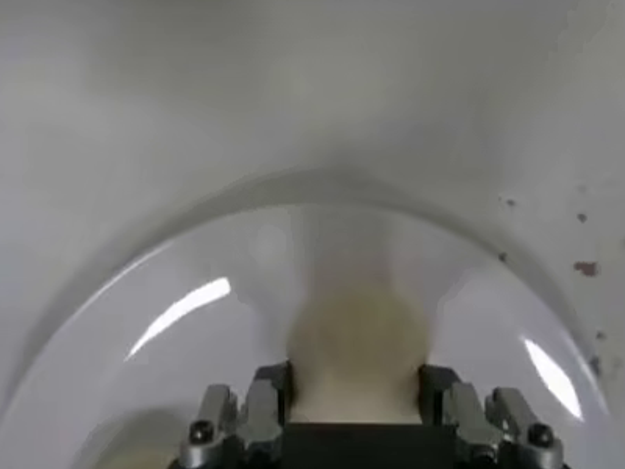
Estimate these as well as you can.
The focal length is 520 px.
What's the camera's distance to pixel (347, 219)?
26.6 cm
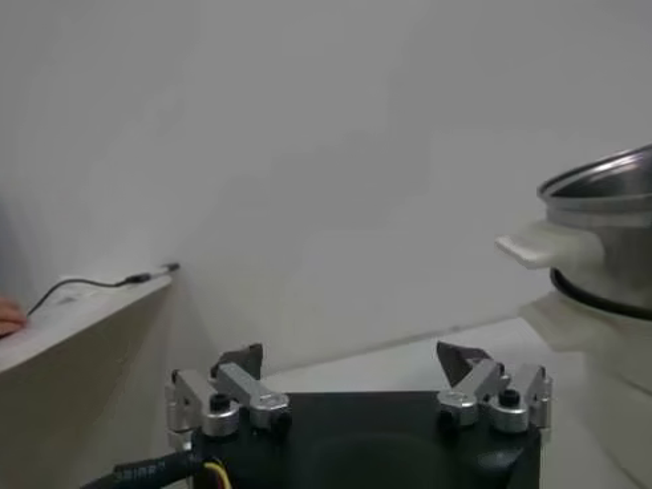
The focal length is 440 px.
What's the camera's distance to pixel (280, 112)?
65.8 cm
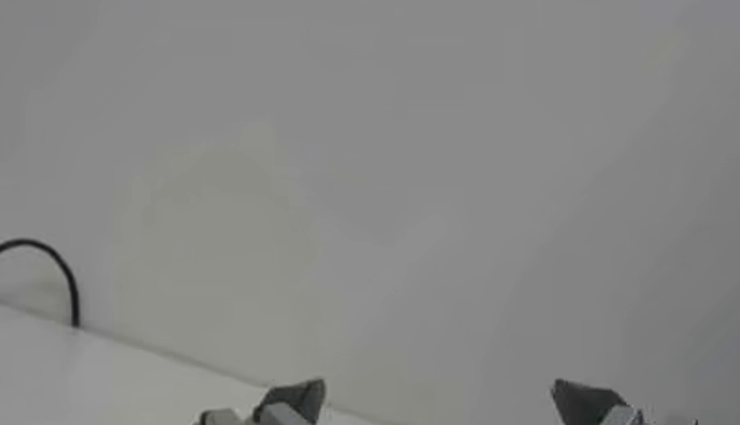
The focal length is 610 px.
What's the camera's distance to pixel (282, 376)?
59.0 cm
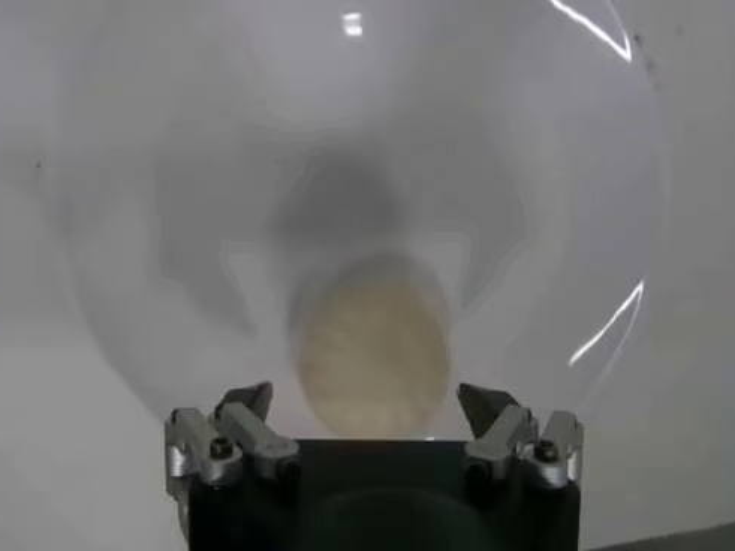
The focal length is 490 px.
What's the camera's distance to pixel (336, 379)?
26.8 cm
